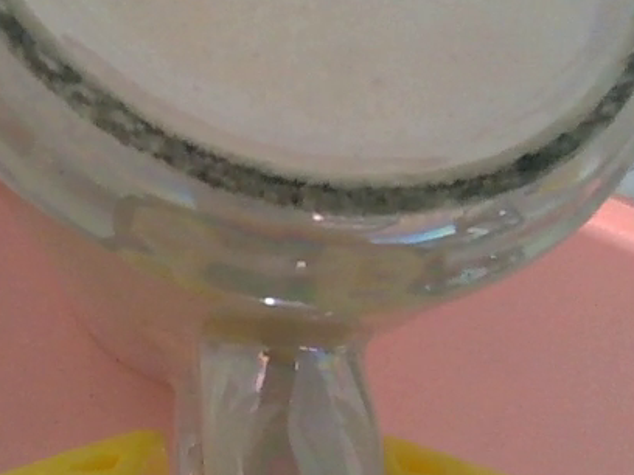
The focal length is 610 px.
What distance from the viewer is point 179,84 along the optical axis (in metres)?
0.05

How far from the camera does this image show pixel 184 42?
0.05m

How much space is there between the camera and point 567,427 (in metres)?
0.18

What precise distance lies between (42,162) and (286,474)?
0.126ft

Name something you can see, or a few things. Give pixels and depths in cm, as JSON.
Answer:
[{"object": "pink tray", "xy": [567, 356], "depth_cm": 18.4}, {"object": "mug", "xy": [272, 138], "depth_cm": 5.0}]

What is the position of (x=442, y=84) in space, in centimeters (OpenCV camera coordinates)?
(1.1, -1.4, 5.7)

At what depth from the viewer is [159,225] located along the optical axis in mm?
50

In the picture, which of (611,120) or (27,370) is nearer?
(611,120)

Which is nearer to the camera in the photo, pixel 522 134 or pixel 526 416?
pixel 522 134

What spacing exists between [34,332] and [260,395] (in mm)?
108

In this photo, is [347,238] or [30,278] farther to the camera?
[30,278]

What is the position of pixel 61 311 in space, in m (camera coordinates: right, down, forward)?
(-0.066, 0.019, 0.151)

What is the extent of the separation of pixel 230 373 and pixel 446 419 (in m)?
0.12

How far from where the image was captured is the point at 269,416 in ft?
0.20

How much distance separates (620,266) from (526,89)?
0.16 metres

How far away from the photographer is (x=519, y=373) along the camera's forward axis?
7.01 inches

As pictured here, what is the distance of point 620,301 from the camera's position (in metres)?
0.19

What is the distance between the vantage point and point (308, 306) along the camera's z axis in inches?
2.15
